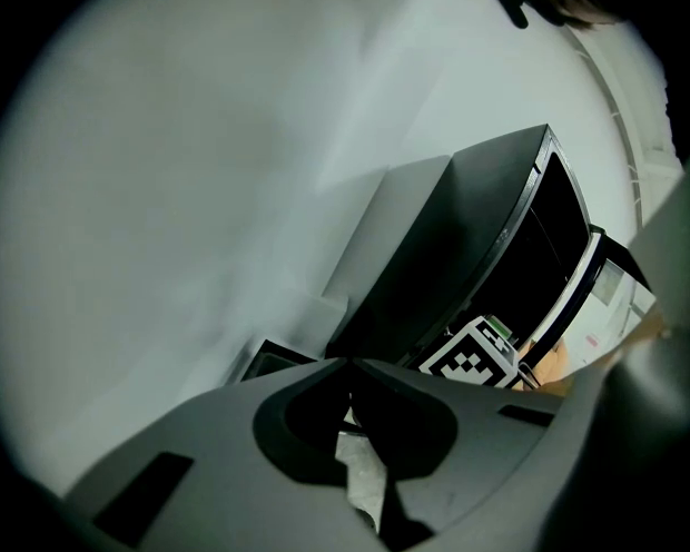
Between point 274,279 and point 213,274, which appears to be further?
point 274,279

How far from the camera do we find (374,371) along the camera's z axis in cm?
8.2

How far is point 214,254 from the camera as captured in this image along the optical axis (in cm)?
16.3

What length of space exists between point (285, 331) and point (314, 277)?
0.262 m

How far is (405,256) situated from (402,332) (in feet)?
0.791

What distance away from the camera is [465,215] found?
0.303 m

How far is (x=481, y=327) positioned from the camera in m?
0.266

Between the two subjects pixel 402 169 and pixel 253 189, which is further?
pixel 402 169

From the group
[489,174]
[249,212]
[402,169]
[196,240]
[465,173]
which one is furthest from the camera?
[402,169]

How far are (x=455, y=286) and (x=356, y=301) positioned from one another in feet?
1.463

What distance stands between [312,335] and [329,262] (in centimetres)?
30.7

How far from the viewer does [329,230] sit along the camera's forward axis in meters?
0.494

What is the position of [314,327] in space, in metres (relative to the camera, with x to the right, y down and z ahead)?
(-0.116, 0.197, 0.618)

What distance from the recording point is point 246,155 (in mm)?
134

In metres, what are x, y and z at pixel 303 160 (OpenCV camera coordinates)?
(-0.078, -0.215, 0.272)

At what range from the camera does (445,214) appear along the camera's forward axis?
0.379m

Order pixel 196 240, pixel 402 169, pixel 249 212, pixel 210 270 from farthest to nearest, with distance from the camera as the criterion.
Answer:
pixel 402 169
pixel 249 212
pixel 210 270
pixel 196 240

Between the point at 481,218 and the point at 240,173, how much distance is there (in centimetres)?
38.2

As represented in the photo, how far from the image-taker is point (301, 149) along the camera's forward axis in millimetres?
238

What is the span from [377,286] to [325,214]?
31.1 cm

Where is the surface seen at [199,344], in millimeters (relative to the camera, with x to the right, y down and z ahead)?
(-207, 98, 186)

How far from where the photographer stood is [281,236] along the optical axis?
0.370 m

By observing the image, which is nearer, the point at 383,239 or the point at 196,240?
the point at 196,240
